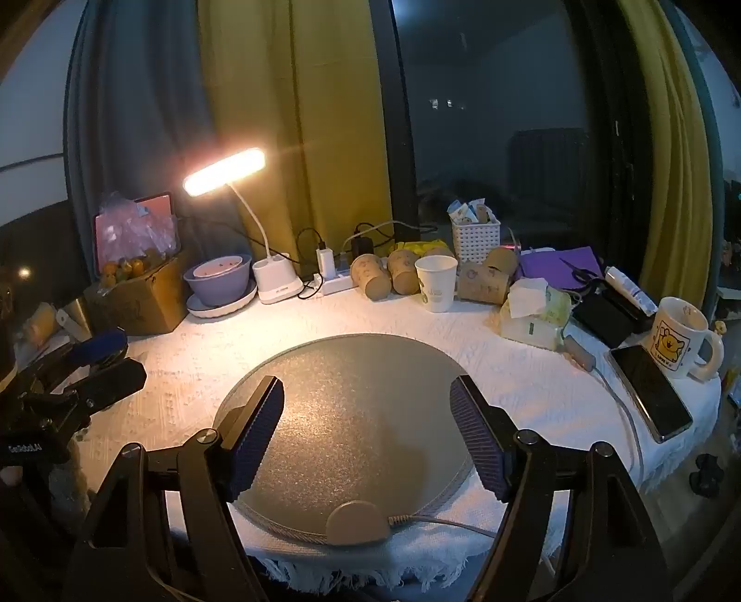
The arm sets a ruler down so it separates the desk lamp from the white paper cup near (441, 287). Which side of the ruler is the desk lamp on in the image, left or right?
Answer:
Left
Which way, left or right in the image, would the white paper cup be shoved if the desk lamp were pushed straight into it?
Answer:
Right
